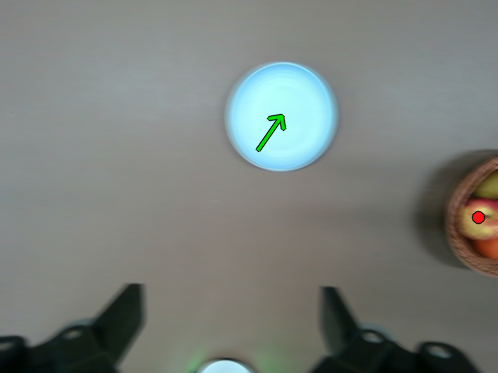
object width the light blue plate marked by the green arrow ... 8.0 inches
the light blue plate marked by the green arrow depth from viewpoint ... 22.9 inches
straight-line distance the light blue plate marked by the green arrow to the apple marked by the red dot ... 15.5 inches
